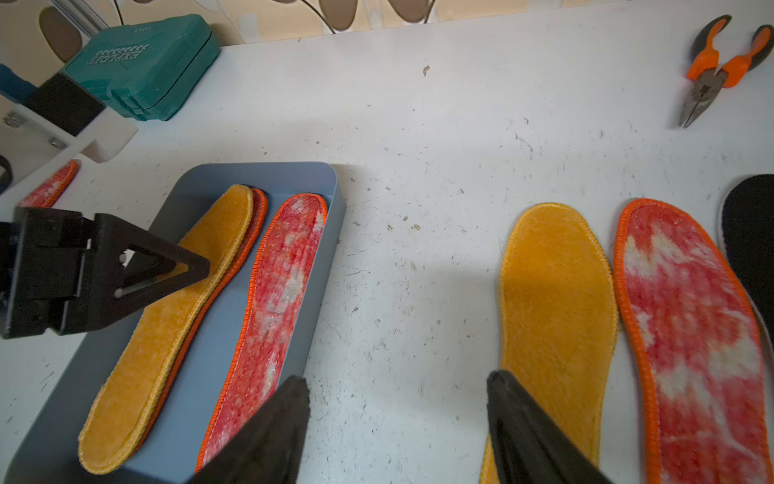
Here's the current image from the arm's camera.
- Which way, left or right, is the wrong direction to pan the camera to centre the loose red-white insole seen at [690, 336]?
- left
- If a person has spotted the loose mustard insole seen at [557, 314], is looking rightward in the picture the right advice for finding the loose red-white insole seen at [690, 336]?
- yes
